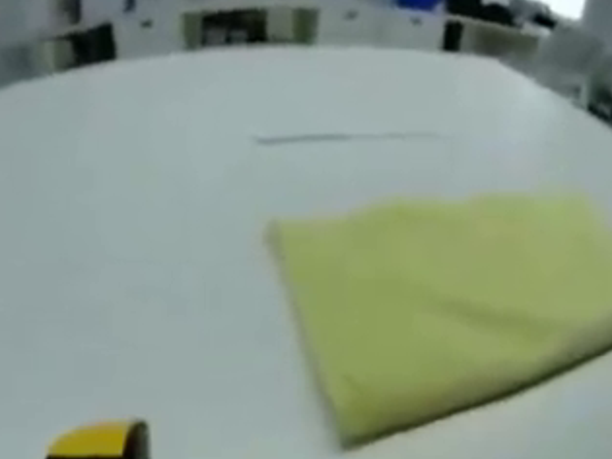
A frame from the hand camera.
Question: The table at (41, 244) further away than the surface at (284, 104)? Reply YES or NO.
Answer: NO

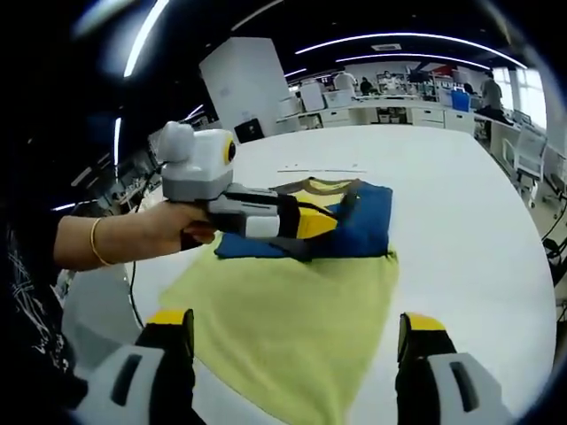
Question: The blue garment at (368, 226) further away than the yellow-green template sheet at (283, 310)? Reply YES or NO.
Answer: YES

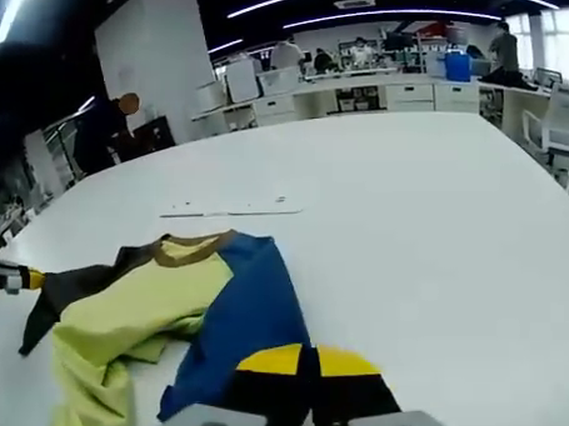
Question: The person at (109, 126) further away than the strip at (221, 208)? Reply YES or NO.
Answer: YES

